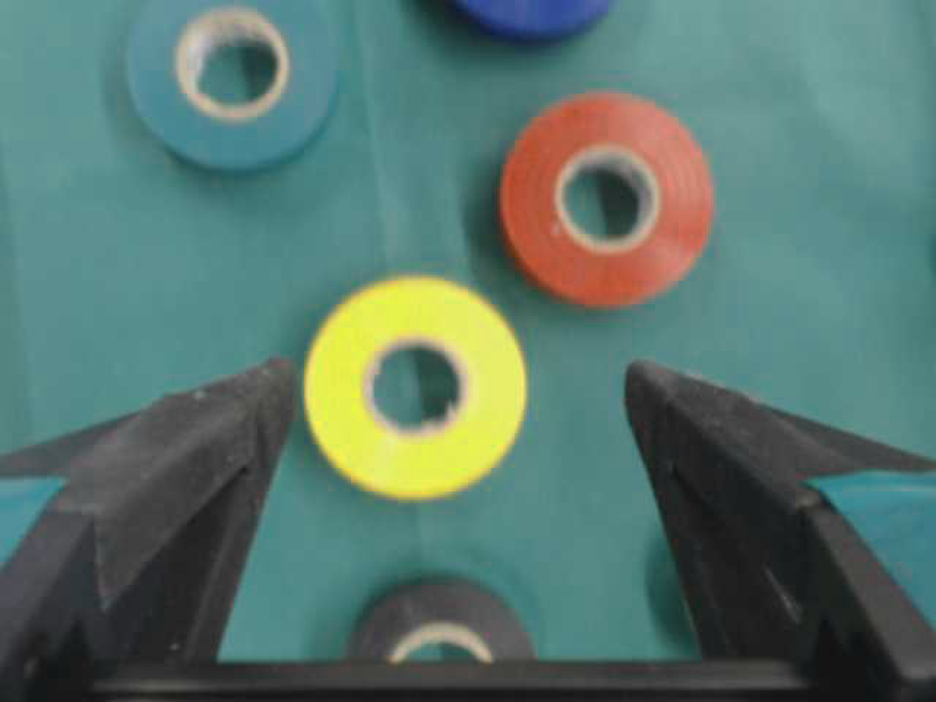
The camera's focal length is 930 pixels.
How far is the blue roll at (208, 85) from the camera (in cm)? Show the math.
True span ≈ 7.1 cm
Edge pixels: (129, 85), (335, 85)
Span in the image = 335 − 129 = 206 px
Depth = focal length × true span ÷ span in the image = 930 × 7.1 ÷ 206 = 32.1 cm
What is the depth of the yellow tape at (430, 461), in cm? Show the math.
True span ≈ 7.7 cm
Edge pixels: (415, 277), (415, 499)
Span in the image = 499 − 277 = 222 px
Depth = focal length × true span ÷ span in the image = 930 × 7.7 ÷ 222 = 32.3 cm
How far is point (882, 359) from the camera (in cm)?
35.0
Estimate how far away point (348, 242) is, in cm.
34.1
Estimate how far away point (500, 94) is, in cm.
34.8
